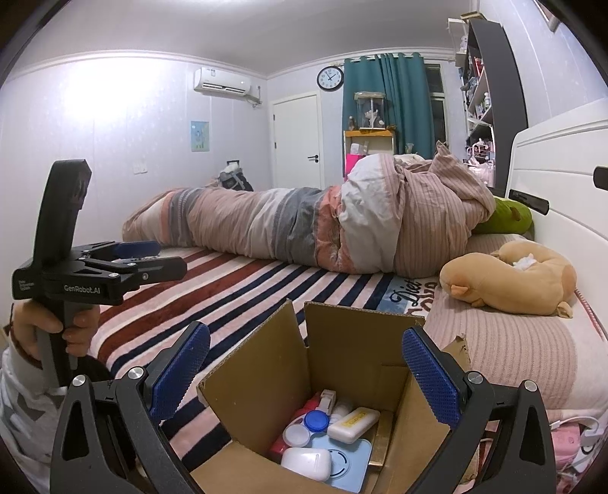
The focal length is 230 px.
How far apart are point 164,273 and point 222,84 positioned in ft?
10.868

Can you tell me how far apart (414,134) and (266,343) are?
2.954 metres

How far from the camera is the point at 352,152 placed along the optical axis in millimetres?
2573

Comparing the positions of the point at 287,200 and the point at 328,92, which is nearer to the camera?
the point at 287,200

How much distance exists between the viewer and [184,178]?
2391 millimetres

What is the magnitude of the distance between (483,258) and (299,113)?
3476mm

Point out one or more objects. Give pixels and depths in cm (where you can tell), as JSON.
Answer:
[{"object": "white case", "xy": [306, 462]}, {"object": "open cardboard box", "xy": [262, 383], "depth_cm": 21.2}, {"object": "cream bottle", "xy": [353, 424], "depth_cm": 21.8}, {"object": "pale blue flat case", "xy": [352, 466]}]

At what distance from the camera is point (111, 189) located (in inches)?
65.28

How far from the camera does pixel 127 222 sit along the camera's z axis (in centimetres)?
91.4

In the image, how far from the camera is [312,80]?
2.708 meters

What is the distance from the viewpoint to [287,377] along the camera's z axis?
24.8cm

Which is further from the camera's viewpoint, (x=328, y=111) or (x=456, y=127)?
(x=328, y=111)

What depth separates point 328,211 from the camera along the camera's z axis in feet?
2.231

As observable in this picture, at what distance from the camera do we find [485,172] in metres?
1.057

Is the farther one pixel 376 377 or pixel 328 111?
pixel 328 111

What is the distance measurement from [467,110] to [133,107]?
3489mm

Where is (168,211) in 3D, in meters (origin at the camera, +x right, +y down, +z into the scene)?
(-0.598, -0.209, 0.892)

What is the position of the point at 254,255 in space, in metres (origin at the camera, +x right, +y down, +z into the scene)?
(-0.178, -0.012, 0.825)
